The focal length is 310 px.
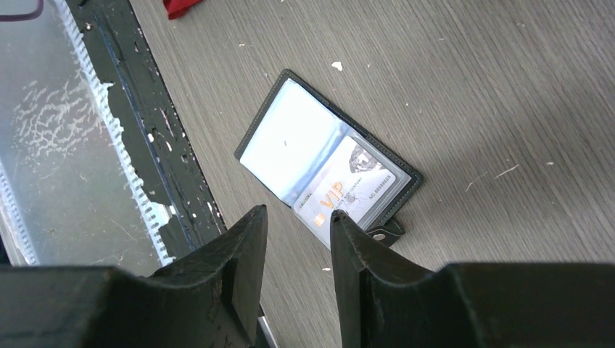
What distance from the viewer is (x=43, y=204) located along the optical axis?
53.5 centimetres

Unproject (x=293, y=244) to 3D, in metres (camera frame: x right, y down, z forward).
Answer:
(-0.010, 0.066, 0.311)

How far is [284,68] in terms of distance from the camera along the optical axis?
290 millimetres

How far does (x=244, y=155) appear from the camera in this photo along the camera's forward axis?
0.31 metres

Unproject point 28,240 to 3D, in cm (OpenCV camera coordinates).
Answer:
(-51.4, 11.7, 57.9)

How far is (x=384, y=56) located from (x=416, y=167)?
0.298 ft

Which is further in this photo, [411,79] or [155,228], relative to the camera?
[155,228]

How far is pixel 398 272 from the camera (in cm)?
7.5

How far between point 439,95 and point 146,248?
39.2cm

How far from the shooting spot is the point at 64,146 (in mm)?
482

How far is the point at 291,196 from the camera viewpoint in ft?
0.96

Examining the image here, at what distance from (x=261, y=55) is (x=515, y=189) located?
24.1 centimetres

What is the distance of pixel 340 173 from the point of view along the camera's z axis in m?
0.27

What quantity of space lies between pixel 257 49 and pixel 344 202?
16.8 cm

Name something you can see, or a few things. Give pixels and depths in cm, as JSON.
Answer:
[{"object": "VIP card", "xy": [348, 190], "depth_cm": 26.3}, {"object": "card holder", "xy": [327, 163], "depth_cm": 27.0}]

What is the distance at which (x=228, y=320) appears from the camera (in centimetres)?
7.3

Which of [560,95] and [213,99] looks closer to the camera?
[560,95]

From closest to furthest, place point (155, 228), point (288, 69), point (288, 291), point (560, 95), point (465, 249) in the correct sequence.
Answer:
point (560, 95) → point (465, 249) → point (288, 69) → point (288, 291) → point (155, 228)
